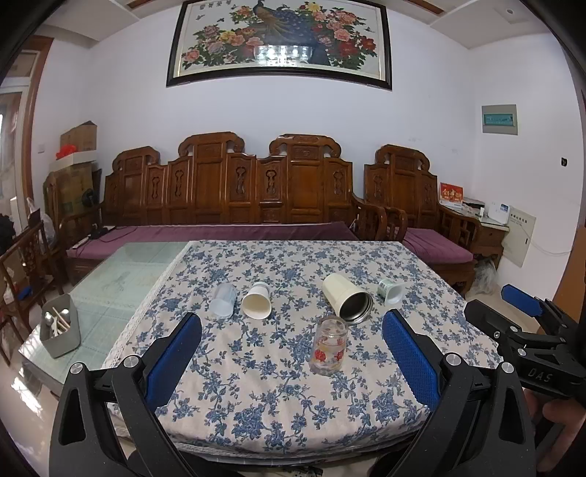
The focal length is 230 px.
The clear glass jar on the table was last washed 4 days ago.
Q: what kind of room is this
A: a living room
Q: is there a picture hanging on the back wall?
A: yes, a framed one
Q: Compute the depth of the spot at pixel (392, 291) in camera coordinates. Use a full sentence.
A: The z-distance from the camera to the spot at pixel (392, 291) is 0.56m.
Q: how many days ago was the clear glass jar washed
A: The clear glass jar was last washed 4 days ago.
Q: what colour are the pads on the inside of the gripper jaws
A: blue
